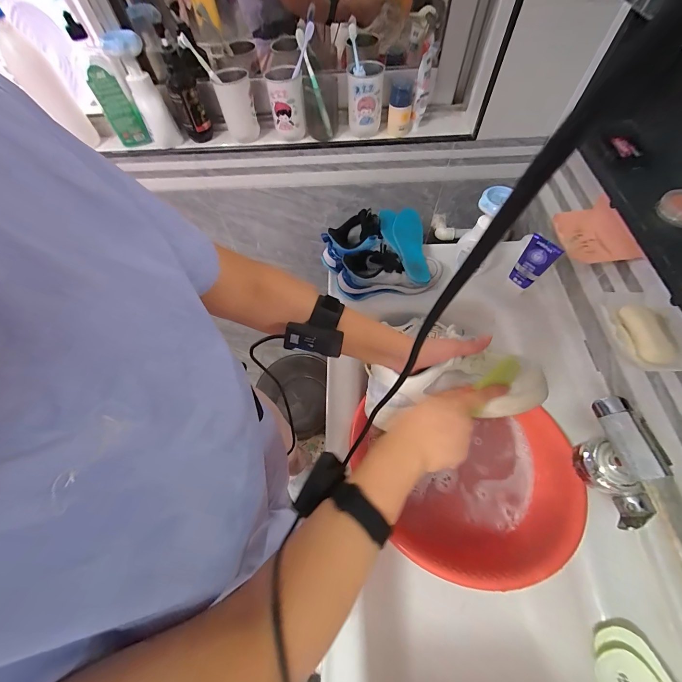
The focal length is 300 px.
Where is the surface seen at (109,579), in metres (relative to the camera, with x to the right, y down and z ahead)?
(-0.124, 0.128, 0.163)

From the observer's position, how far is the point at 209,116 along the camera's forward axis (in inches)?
27.46

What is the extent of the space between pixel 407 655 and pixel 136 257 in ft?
2.233

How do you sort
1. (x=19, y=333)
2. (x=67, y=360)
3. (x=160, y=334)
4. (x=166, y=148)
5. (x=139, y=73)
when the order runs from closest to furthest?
(x=19, y=333), (x=67, y=360), (x=160, y=334), (x=139, y=73), (x=166, y=148)

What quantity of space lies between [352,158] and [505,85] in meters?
0.584

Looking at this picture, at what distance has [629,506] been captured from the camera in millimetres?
419

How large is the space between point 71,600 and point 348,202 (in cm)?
85.7

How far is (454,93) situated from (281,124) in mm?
464

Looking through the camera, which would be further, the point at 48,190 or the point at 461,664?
the point at 461,664

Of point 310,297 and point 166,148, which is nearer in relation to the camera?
point 310,297

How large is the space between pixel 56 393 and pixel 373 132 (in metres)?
0.778

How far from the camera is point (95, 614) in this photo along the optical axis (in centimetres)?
15.0

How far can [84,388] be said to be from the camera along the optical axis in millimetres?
176

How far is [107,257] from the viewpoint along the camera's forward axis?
205 millimetres

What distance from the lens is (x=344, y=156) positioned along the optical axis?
718 mm

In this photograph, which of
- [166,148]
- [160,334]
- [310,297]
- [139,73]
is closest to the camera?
[160,334]

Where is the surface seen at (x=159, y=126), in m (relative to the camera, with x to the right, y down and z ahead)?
(-0.407, -0.481, 0.669)

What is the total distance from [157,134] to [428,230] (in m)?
0.735

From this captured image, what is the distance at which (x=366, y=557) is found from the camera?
0.909 ft

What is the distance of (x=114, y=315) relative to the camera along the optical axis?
20.4 centimetres

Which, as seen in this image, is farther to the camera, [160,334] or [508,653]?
[508,653]

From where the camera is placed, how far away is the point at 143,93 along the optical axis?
2.050ft

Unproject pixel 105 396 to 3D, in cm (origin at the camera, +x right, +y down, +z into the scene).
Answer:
(-14.7, 3.4, 18.8)
